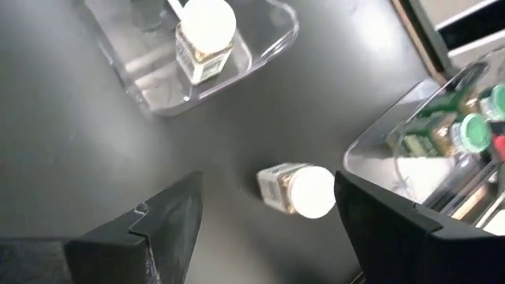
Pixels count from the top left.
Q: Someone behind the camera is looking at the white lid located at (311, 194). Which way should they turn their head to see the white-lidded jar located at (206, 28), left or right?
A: left
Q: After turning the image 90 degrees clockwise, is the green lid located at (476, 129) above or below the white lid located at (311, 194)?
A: below
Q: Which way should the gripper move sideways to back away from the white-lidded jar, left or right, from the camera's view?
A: right
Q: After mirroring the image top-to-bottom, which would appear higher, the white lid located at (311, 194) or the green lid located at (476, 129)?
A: the white lid
